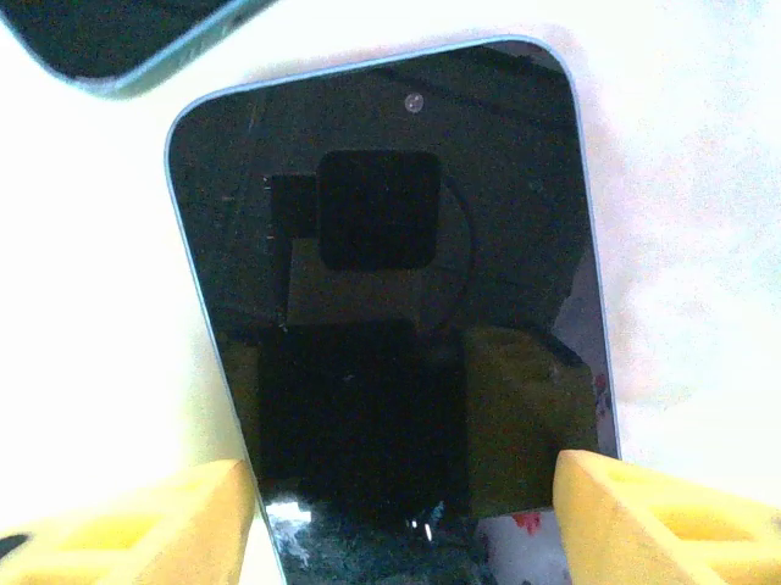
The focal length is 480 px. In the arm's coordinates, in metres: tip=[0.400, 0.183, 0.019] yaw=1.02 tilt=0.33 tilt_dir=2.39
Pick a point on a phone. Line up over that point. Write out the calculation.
Phone: at (391, 244)
Spot straight below the gripper: (402, 479)
Gap right in the image: about -0.001 m
Gap up in the image: about 0.046 m
Image right, in the arm's axes = (cos(yaw), sin(yaw)) = (cos(1.02), sin(1.02)) = (0.523, 0.852)
Image up, in the arm's axes = (-sin(yaw), cos(yaw)) = (-0.852, 0.523)
Move = gap right * image right + gap up * image up = -0.001 * (0.523, 0.852) + 0.046 * (-0.852, 0.523) = (-0.040, 0.023) m
New position = tip + move = (0.400, 0.183) + (-0.040, 0.023) = (0.360, 0.206) m
Distance to move = sqrt((-0.040)^2 + 0.023^2) = 0.046 m
Lined up before the move (within 0.02 m)? 0.046 >= 0.02, so no
